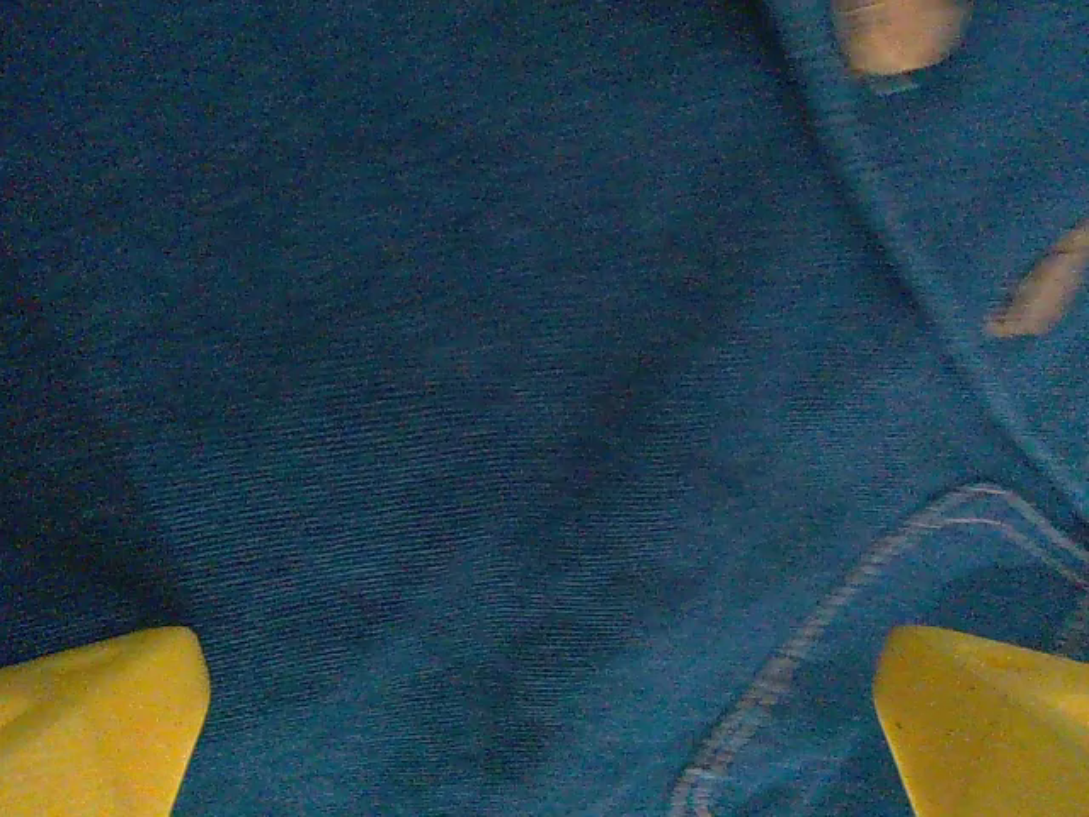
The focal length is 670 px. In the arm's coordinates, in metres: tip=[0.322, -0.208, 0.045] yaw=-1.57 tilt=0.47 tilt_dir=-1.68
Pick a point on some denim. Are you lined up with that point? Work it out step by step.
Denim: pixel (482, 361)
Where the gripper would land: (479, 569)
Error right in the picture ≈ 0.002 m
Error up in the picture ≈ 0.036 m
Picture right, in the arm's axes = (cos(yaw), sin(yaw)) = (cos(-1.57), sin(-1.57)) = (0.001, -1.000)
Picture up, in the arm's axes = (-sin(yaw), cos(yaw)) = (1.000, 0.001)
Move = error right * picture right + error up * picture up = 0.002 * (0.001, -1.000) + 0.036 * (1.000, 0.001) = (0.036, -0.002) m
Target = tip + move = (0.322, -0.208) + (0.036, -0.002) = (0.358, -0.210) m
Length of the move = sqrt(0.036^2 + (-0.002)^2) = 0.036 m
Lined up (within 0.02 m)? 0.036 >= 0.02, so no
